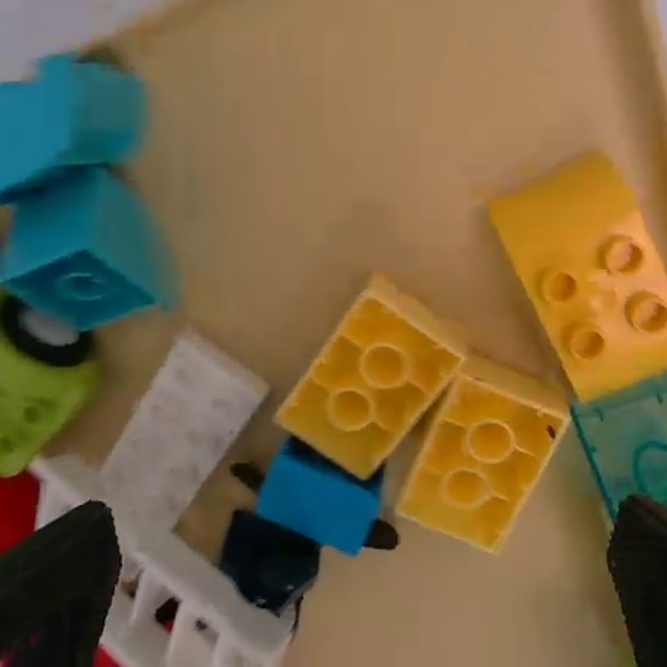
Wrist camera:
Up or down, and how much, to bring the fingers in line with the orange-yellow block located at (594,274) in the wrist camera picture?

Looking through the wrist camera, the vertical separation between the gripper's forward line and the orange-yellow block located at (594,274) is 20 mm up.

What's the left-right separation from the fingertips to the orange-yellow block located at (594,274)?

The left/right gap between the gripper fingers and the orange-yellow block located at (594,274) measures 57 mm right.

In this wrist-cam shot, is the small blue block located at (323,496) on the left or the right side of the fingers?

Measured against the claw, the small blue block located at (323,496) lies left.

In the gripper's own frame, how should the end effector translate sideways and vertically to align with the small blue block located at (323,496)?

In the gripper frame, pointing the fingers straight at the small blue block located at (323,496) calls for a shift of 12 mm left and 43 mm down.

